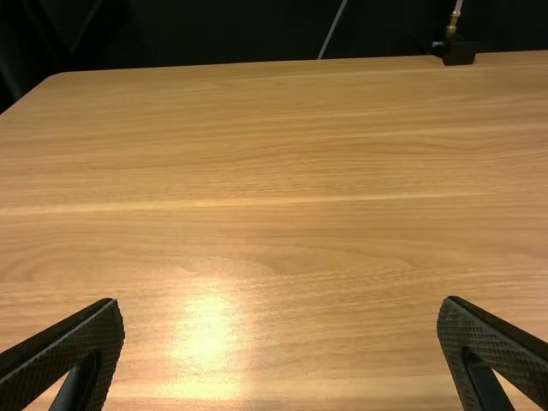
Q1. what is distance of point (199, 227) to the camera
A rough figure will do. Don't use digits.
A1. Twenty-nine centimetres.

Q2. I need to know which of point (271, 21) and point (473, 232) is farther from the camera.
A2. Point (271, 21).

Q3. What's the distance to point (46, 120) from the camera position? A rough figure will do. Don't use digits.
A3. Forty-five centimetres.

